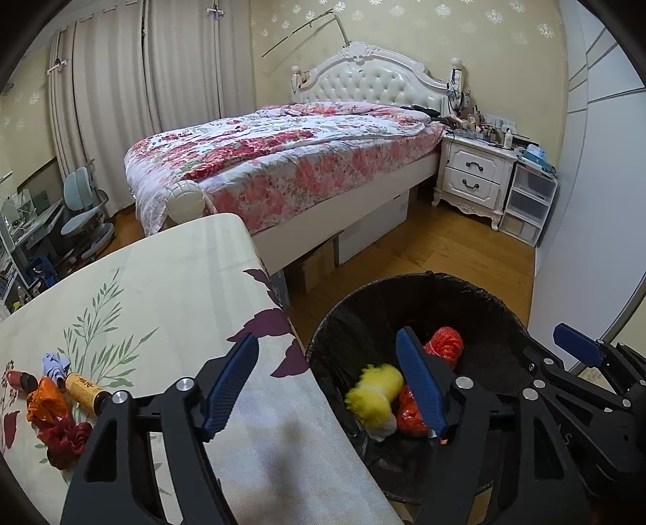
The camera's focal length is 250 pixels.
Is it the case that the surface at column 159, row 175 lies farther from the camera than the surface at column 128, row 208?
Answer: Nope.
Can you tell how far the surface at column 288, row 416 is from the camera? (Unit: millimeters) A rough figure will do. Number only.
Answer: 130
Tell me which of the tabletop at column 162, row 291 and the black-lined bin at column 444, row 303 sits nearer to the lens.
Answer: tabletop
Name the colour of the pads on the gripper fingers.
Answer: blue
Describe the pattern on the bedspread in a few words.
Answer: red and pink floral print
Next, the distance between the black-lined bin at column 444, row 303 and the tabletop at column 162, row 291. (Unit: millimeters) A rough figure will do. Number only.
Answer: 344
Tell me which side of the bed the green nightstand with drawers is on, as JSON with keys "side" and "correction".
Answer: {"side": "right", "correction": "The nightstand is white, not green."}
